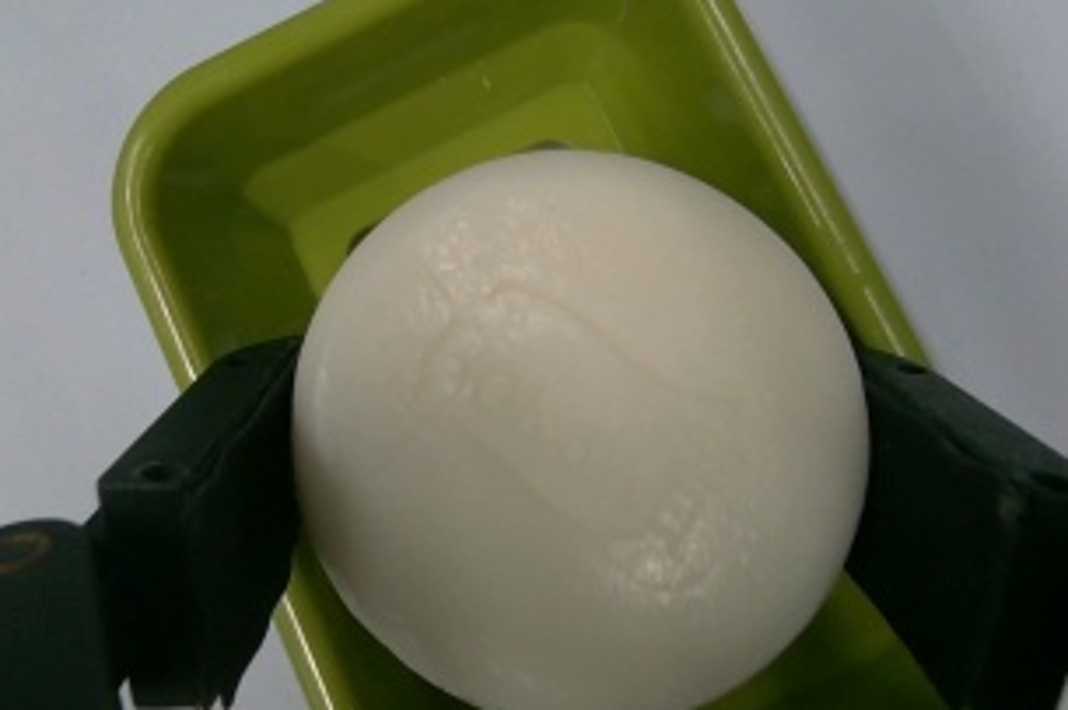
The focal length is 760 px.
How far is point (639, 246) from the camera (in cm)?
7.1
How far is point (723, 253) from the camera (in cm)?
7.1
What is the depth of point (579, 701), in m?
0.07
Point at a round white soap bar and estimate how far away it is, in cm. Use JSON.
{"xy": [583, 421], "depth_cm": 6.7}
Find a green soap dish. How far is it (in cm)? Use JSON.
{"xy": [551, 33], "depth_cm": 12.2}
